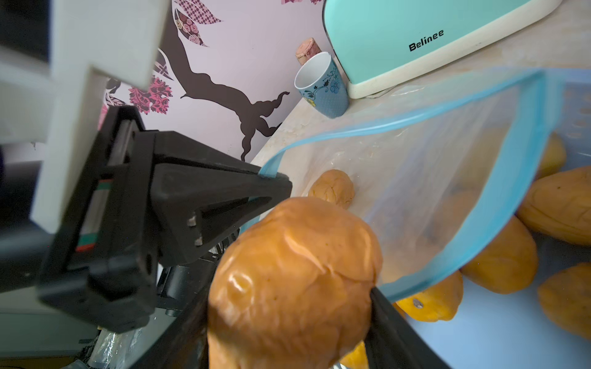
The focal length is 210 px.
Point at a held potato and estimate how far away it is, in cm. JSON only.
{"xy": [294, 274], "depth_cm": 7.3}
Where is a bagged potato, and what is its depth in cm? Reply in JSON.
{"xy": [332, 187], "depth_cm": 26.1}
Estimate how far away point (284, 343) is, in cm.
6.9
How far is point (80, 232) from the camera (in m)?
0.080
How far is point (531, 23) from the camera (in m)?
0.265
